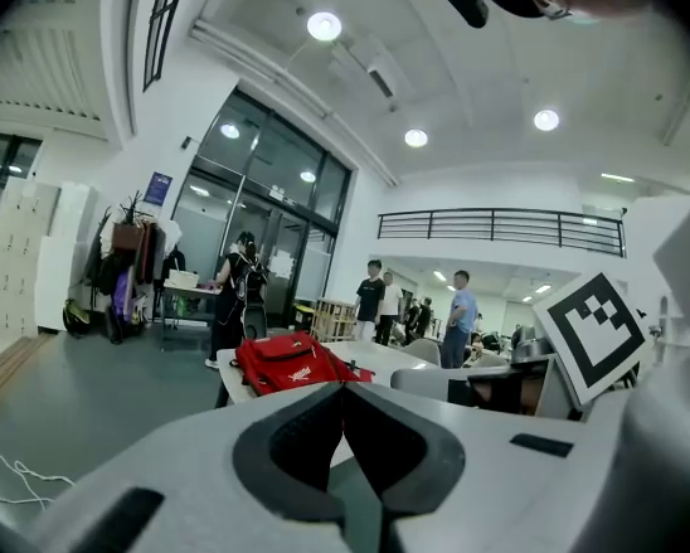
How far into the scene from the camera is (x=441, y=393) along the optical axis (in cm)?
11.5

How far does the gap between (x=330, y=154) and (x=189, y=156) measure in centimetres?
326.3

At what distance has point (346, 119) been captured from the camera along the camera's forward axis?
3665 mm

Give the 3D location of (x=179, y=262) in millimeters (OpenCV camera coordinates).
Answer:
(-2153, -216, 2014)

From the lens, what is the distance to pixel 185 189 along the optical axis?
2.244m

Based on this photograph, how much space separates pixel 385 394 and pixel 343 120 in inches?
192.78

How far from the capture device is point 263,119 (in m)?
3.000

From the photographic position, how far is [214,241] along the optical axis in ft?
8.802

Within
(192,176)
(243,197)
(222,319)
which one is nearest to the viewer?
(222,319)

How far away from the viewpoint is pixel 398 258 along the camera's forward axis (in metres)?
5.077

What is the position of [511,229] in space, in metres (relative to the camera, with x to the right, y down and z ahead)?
(3.595, -1.061, 3.349)

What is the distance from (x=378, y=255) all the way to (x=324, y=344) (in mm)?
4483

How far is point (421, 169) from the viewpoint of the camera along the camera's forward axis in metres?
4.948

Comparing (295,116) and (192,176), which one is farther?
(295,116)

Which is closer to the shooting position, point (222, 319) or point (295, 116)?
point (222, 319)

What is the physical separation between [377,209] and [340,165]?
159.6 centimetres

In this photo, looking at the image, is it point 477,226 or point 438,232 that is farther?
point 438,232

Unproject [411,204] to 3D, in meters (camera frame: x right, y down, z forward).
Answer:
(1.838, -2.015, 5.050)

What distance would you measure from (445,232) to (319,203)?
3090 millimetres

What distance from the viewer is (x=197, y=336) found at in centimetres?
211.2

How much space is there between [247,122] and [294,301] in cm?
368.4

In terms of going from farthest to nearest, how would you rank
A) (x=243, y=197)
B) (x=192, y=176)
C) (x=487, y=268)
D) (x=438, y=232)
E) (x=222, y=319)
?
(x=438, y=232), (x=487, y=268), (x=243, y=197), (x=192, y=176), (x=222, y=319)

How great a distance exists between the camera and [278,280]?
12.263ft
